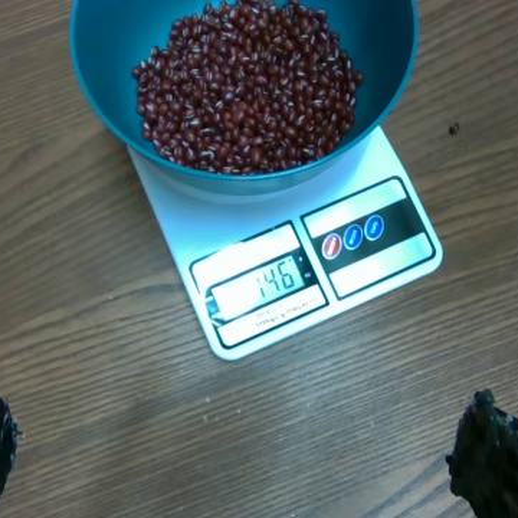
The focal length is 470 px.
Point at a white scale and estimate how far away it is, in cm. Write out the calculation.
Location: (289, 253)
Opposite edges: (174, 258), (400, 164)
Span in pixels = √((400 - 174)² + (258 - 164)²) = 245 px
Physical span ≈ 15.1 cm
Distance = focal length × physical span / span in pixels = 470 × 15.1 / 245 = 29.0 cm
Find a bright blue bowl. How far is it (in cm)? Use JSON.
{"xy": [120, 28], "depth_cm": 25.9}
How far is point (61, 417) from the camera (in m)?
0.28
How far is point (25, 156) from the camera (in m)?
0.32
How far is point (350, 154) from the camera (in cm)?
29.2
